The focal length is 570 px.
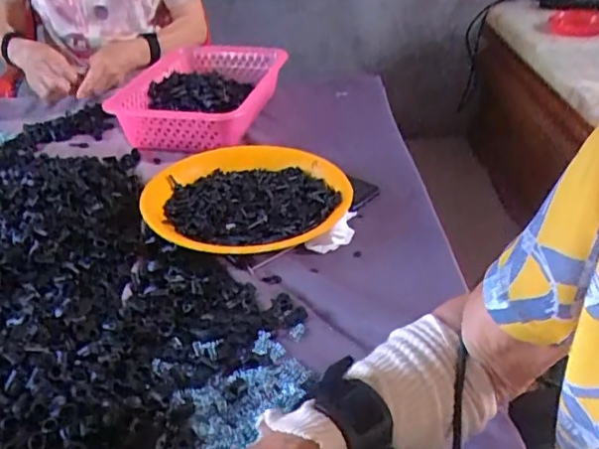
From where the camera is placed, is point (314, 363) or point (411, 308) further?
point (411, 308)

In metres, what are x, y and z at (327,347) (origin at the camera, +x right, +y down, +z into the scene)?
(0.026, 0.113, 0.521)

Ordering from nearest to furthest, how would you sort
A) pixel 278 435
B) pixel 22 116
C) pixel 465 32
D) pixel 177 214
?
pixel 278 435, pixel 177 214, pixel 22 116, pixel 465 32

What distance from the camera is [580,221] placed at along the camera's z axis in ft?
0.908

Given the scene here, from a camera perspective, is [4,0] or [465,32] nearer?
[4,0]

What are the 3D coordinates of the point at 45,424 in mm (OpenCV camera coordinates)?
(-178, 140, 395)

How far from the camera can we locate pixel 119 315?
1.787 ft

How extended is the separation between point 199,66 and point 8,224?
549mm

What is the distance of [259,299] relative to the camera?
0.568 m

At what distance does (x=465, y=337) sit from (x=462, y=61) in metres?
1.673

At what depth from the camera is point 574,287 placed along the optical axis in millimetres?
287

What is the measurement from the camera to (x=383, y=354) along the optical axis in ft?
1.183

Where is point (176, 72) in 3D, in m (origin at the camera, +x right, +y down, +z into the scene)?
(-0.217, -0.268, 0.995)

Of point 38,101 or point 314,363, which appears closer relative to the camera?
point 314,363

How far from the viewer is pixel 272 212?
0.664 metres

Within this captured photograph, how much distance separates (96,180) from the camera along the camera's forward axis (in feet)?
2.436

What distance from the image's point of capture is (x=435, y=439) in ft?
1.107

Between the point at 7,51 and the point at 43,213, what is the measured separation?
0.492 metres

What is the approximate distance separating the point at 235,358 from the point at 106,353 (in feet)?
0.362

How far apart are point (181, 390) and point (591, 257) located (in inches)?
13.05

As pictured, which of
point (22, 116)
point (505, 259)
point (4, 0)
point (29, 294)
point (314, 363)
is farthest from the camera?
point (4, 0)

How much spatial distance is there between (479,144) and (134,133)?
1.273 meters

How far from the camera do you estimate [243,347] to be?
1.694 ft
